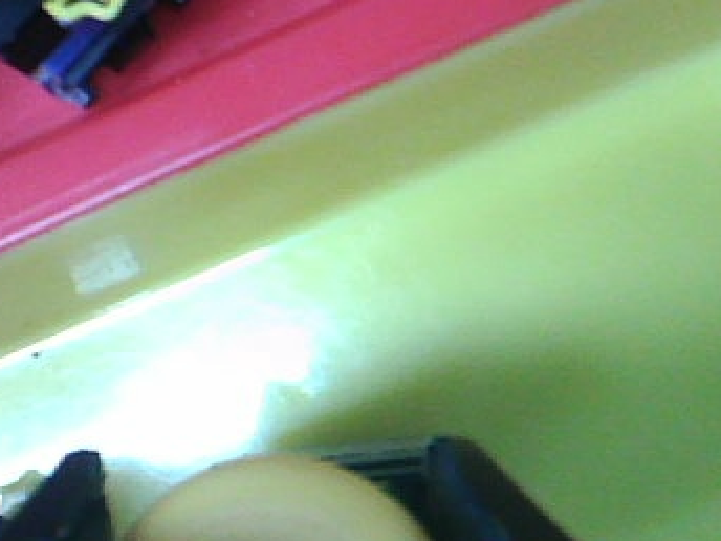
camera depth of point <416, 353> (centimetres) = 18.8
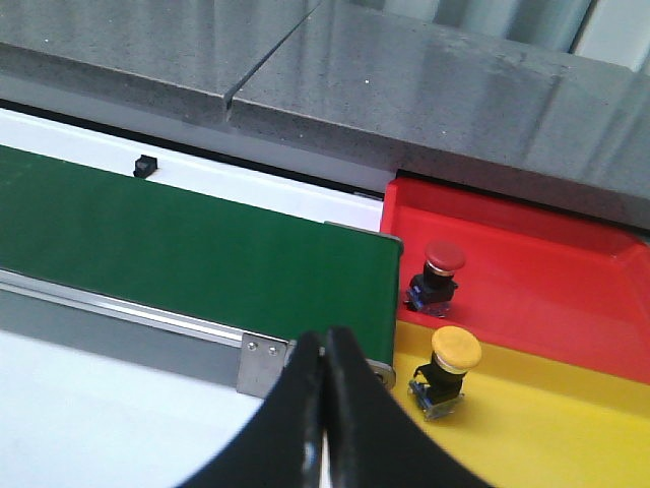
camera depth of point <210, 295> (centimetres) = 38.2
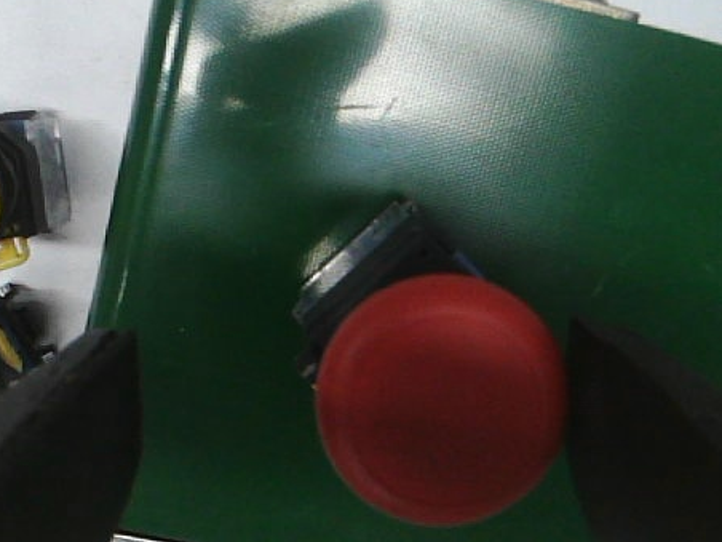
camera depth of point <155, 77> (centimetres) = 17.9
